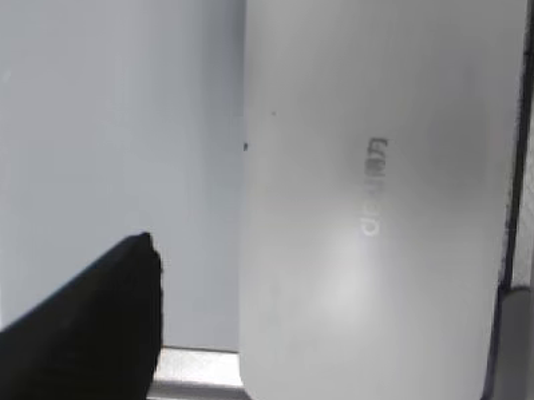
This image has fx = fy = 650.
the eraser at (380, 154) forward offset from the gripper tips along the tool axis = 3.5cm.
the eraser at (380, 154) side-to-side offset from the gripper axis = Right 0.8cm.
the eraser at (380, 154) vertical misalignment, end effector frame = Up 0.8cm.
